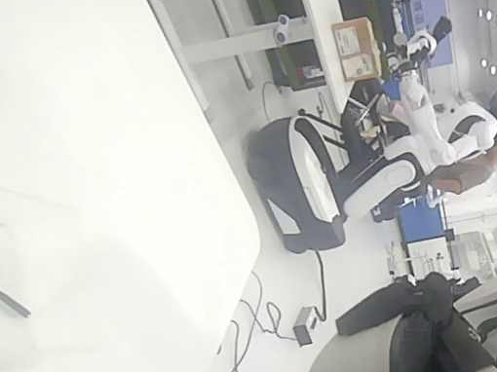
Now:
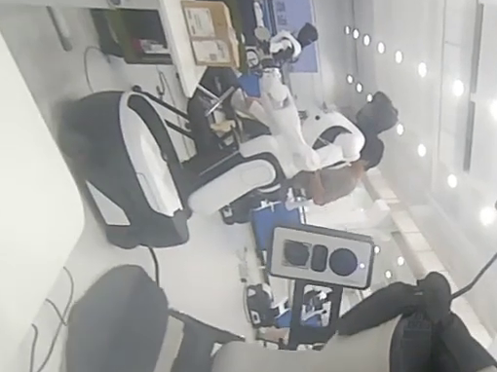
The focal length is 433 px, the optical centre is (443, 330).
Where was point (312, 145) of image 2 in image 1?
[447, 139]
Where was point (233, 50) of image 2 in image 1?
[376, 60]
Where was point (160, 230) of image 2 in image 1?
[322, 235]
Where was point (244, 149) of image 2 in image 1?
[387, 152]
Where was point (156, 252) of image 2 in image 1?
[320, 254]
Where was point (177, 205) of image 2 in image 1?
[335, 212]
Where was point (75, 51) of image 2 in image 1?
[256, 88]
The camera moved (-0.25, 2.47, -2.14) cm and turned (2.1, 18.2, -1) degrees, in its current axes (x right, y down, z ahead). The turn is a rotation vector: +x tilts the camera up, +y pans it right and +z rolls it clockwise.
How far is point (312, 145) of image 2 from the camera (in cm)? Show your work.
Match in image 1: (447, 139)
Lens distortion: small
Without the rotation = (447, 139) rotated by (-2.1, -18.2, 1) degrees = (310, 148)
Disparity in y = 148 - 145 = 3 px, too small to triangulate
Depth: about 215.9 cm
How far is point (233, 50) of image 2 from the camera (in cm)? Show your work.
Match in image 1: (376, 60)
Lens distortion: small
Without the rotation = (376, 60) rotated by (-2.1, -18.2, 1) degrees = (231, 52)
Disparity in x = 231 - 233 = -2 px, too small to triangulate
Depth: about 195.4 cm
